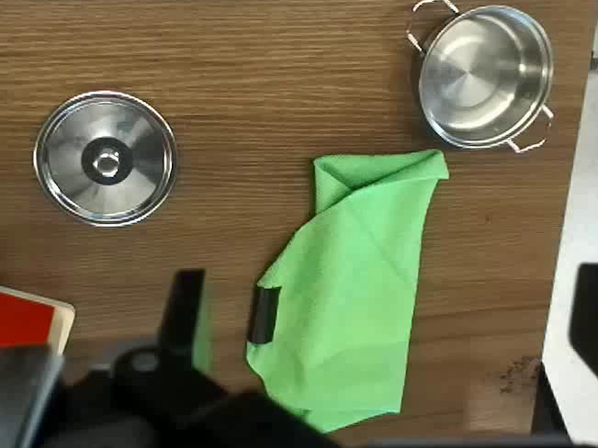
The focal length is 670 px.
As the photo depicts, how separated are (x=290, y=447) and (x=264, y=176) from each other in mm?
410

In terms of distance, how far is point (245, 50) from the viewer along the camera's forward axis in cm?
45.5

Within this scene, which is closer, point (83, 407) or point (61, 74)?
point (83, 407)

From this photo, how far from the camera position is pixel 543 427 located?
62.5cm

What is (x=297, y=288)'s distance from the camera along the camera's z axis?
0.522 meters

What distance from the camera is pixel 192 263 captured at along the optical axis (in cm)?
50.5

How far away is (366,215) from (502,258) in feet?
0.445

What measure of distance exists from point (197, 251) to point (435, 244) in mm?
188

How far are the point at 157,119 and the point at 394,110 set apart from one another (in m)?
0.169

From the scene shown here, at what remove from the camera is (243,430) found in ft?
0.291

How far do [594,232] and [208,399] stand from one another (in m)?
1.412

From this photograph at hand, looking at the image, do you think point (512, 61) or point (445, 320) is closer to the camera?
point (512, 61)

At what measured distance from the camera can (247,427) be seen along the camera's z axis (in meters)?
0.090

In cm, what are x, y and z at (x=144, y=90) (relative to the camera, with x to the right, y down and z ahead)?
(-10.4, -9.0, 45.2)

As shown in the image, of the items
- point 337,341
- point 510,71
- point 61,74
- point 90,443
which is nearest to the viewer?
point 90,443

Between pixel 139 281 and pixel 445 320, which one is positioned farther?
pixel 445 320

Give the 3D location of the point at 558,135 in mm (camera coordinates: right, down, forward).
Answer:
(198, -68, 520)

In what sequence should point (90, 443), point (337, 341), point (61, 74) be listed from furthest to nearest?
point (337, 341) → point (61, 74) → point (90, 443)

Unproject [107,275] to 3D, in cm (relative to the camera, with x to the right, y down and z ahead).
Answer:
(-14.2, 3.8, 49.6)

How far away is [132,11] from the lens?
43.3 cm

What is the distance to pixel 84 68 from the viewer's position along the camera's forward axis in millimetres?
440

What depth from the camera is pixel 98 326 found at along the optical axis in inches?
20.04

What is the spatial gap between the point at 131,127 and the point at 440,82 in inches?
8.48
